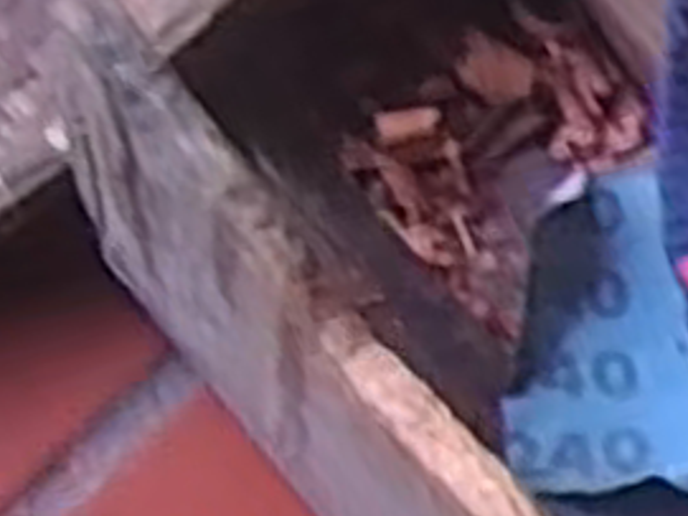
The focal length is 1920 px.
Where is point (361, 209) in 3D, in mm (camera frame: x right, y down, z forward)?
(3, -9, 346)

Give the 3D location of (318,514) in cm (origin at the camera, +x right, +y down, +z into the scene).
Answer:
(-0.5, 5.0, 37.2)

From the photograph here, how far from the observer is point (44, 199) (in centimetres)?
37.5

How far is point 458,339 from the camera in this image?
336mm

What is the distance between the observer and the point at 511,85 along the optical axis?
35.8 centimetres

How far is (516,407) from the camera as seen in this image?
32.4 cm

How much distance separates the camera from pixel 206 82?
34.7cm

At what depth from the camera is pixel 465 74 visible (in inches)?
14.08

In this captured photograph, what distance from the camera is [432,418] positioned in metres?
0.27

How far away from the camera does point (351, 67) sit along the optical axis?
35.6 centimetres

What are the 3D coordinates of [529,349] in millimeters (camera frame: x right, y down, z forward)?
(31, 16, 329)

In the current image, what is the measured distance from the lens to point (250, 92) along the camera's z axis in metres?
0.35
